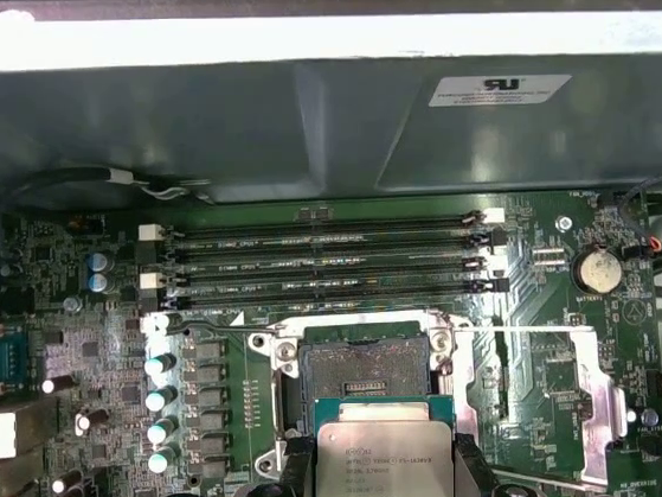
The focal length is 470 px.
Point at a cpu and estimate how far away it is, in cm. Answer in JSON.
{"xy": [386, 466], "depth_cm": 14.6}
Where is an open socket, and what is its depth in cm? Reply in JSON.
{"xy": [365, 363], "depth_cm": 21.2}
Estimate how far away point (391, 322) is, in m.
0.216
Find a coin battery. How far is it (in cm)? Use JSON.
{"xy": [596, 269], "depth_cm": 21.8}
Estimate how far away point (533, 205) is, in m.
0.224
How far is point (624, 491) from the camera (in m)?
0.220
